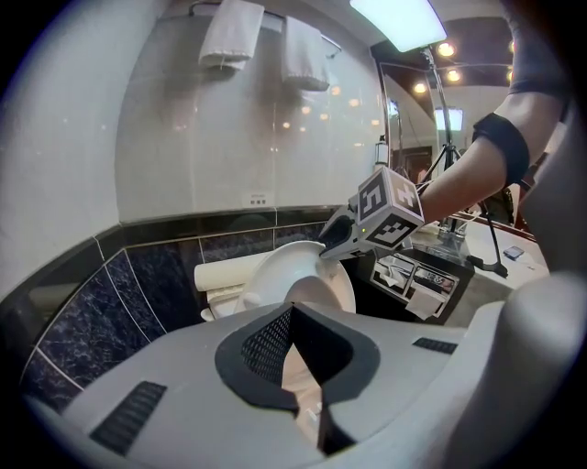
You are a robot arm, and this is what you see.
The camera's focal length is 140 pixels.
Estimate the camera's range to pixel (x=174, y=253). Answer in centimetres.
32.5 centimeters
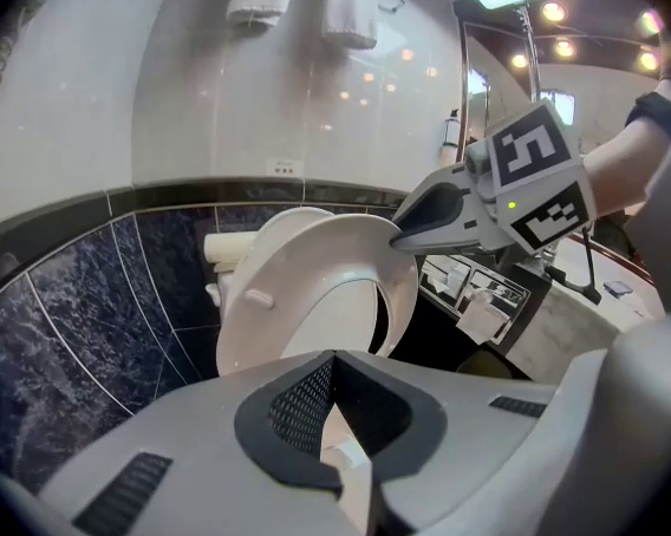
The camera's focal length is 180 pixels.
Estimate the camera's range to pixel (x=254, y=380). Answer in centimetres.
7.2 centimeters
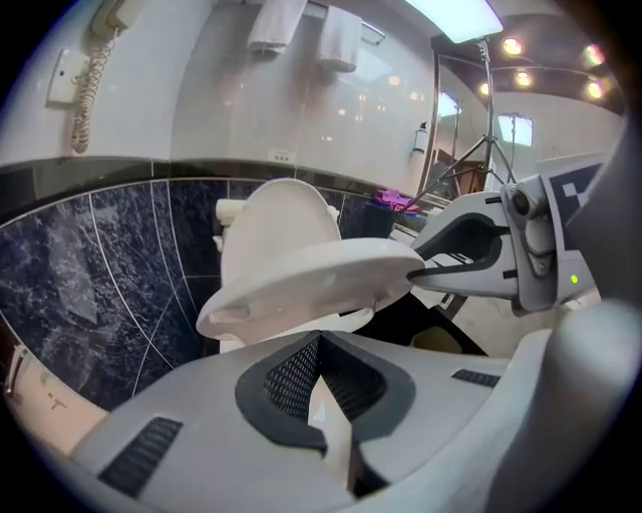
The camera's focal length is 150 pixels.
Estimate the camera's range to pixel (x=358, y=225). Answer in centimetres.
72.2 centimeters
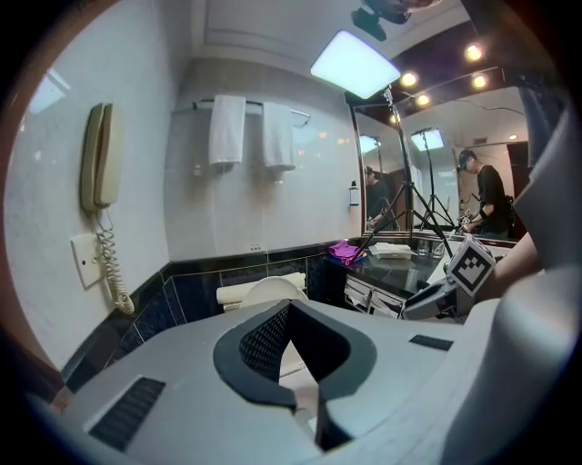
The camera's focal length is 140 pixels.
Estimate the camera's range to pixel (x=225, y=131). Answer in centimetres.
45.8 centimeters
